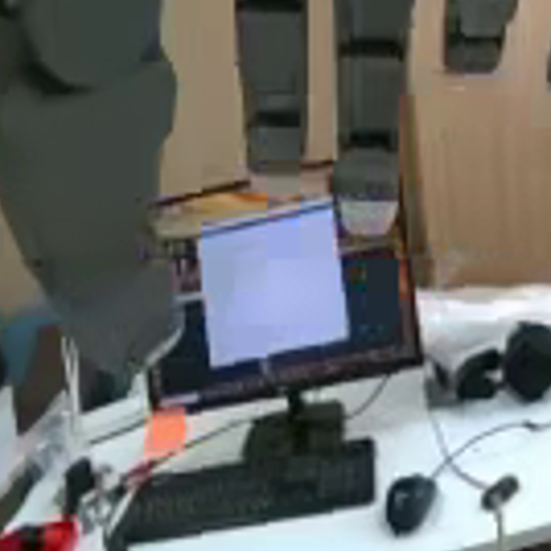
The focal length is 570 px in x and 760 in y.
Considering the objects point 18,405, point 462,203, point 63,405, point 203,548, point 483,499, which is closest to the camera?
point 483,499

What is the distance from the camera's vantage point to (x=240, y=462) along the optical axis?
1.05 m

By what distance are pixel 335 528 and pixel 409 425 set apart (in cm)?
27.6

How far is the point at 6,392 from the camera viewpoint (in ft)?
4.42

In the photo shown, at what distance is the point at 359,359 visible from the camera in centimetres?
105.4

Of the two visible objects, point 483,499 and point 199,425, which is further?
point 199,425

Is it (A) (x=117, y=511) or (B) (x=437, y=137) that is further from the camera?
(B) (x=437, y=137)

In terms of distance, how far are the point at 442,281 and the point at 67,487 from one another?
1351mm

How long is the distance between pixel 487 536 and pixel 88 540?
64.6 cm

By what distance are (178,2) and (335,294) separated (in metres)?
1.88

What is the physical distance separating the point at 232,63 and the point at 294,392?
1785mm

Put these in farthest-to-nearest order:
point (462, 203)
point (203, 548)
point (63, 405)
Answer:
point (462, 203)
point (63, 405)
point (203, 548)

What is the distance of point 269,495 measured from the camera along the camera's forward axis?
3.041 feet

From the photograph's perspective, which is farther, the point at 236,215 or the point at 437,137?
the point at 437,137

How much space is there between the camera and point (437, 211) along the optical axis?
2432 millimetres

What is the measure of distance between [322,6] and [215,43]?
1.659 ft

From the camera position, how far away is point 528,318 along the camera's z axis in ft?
3.65

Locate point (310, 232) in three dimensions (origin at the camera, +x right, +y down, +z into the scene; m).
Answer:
(0.068, -0.062, 1.069)

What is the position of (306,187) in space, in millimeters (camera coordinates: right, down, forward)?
(60, -127, 1070)

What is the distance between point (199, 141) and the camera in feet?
8.67

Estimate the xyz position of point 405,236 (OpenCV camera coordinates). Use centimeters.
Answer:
(24.2, -5.5, 103.5)

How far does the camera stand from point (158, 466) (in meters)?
1.15

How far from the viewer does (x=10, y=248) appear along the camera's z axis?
9.004 ft
